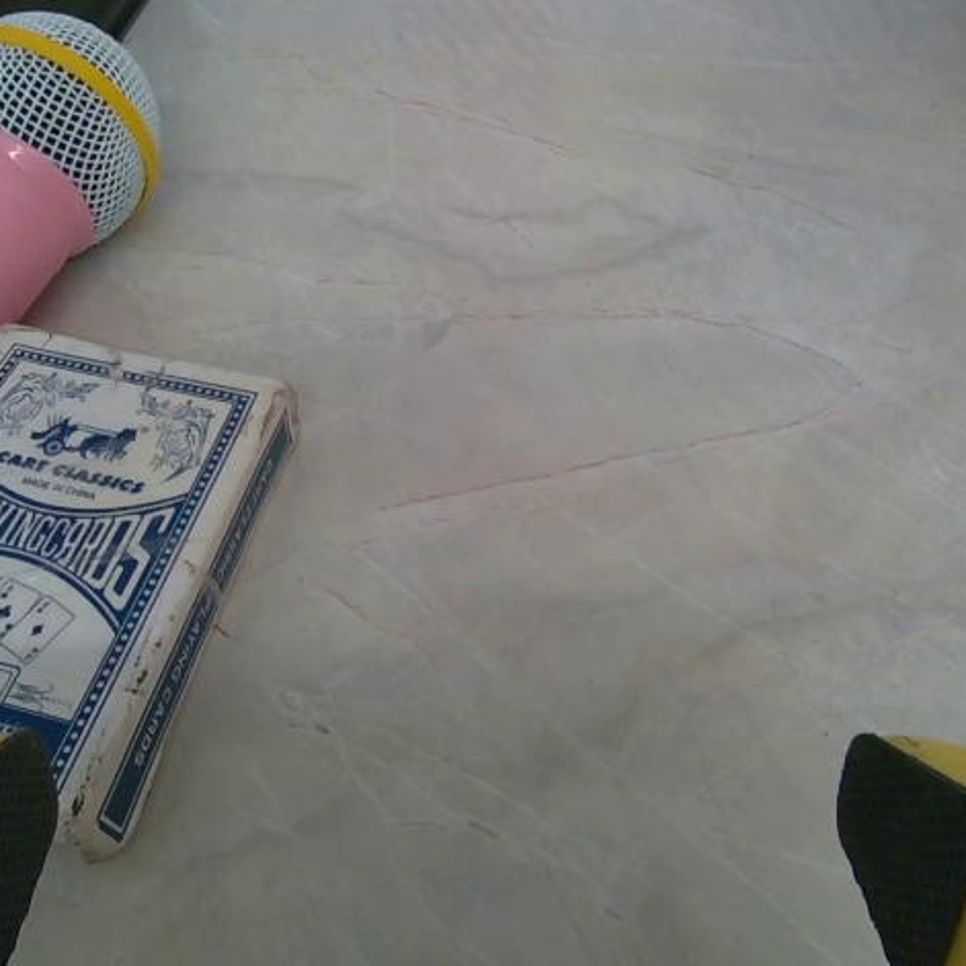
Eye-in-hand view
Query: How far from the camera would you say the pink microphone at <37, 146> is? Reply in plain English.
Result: Along the camera's viewing axis, the pink microphone at <37, 146> is 0.176 meters out.
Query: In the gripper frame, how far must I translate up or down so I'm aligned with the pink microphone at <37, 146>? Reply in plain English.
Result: In the wrist camera image, the vertical offset of the pink microphone at <37, 146> from the gripper's pointing line is 0.061 meters up.
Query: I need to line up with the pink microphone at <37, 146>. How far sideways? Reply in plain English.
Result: The lateral shift required before the jaws line up with the pink microphone at <37, 146> is 0.089 meters to the left.
